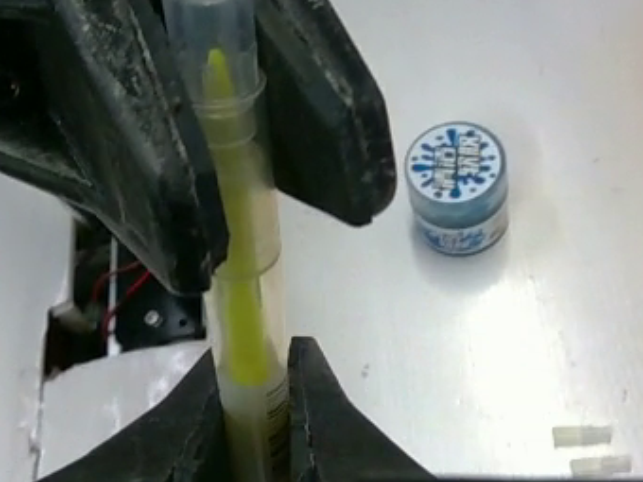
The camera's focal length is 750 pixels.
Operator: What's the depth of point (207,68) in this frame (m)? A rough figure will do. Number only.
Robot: 0.08
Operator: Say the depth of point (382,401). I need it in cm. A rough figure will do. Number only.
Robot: 48
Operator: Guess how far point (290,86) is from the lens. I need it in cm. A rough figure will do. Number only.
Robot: 8
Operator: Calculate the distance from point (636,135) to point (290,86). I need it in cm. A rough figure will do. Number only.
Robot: 50
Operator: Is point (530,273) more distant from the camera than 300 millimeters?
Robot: Yes
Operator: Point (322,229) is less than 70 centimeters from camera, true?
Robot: Yes
